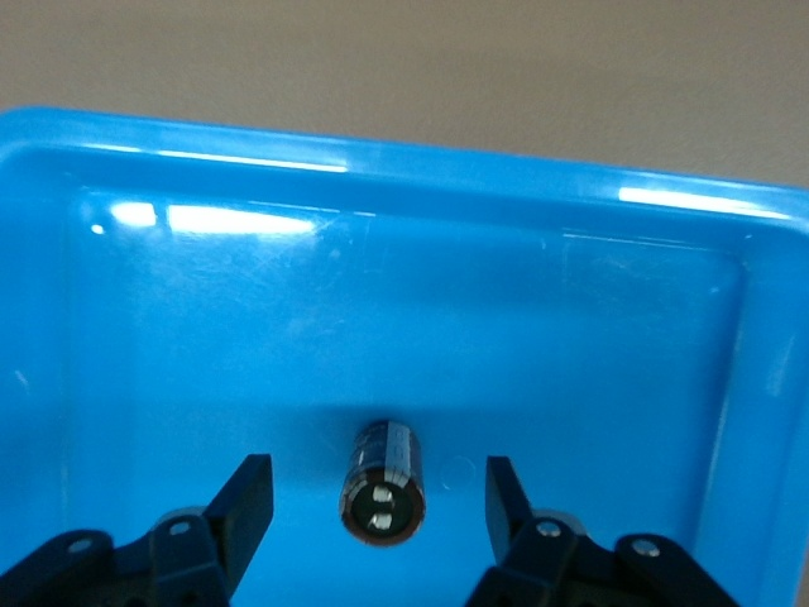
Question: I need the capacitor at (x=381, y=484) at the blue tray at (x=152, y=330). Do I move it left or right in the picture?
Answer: Left.

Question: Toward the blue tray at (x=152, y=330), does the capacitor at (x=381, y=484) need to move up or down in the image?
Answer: Up.

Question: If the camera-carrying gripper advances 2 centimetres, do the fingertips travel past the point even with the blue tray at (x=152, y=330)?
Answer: Nope.

